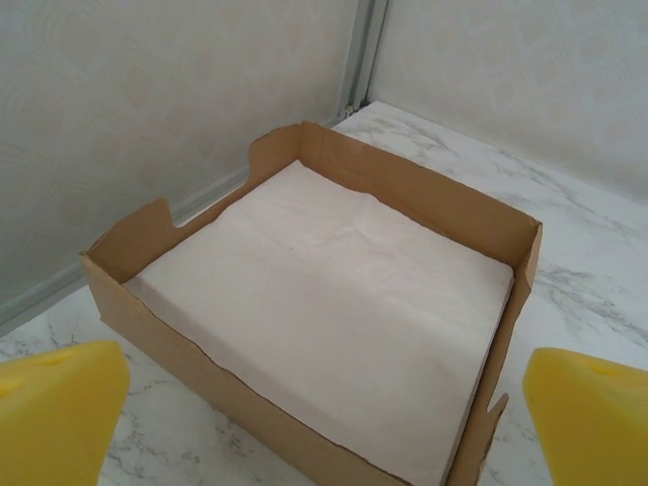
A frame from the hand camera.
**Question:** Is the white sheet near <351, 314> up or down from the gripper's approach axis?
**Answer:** The gripper should go down.

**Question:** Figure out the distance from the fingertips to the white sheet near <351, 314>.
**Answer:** About 14.8 cm straight-line.

